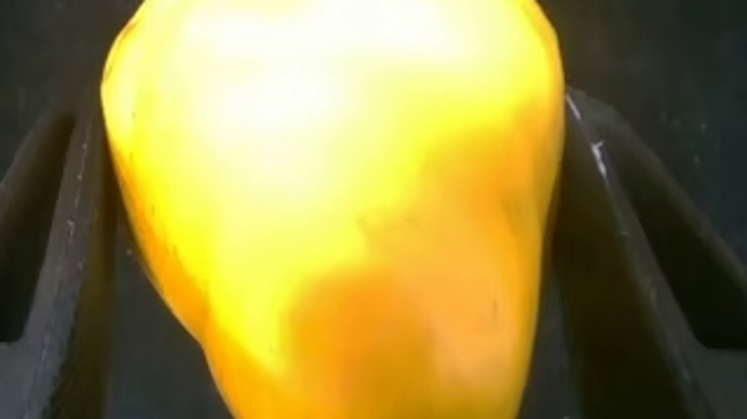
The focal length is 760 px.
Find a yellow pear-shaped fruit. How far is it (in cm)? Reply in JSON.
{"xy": [331, 90], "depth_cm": 8.9}
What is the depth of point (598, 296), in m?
0.102
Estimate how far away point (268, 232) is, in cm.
8.6
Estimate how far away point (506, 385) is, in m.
0.085
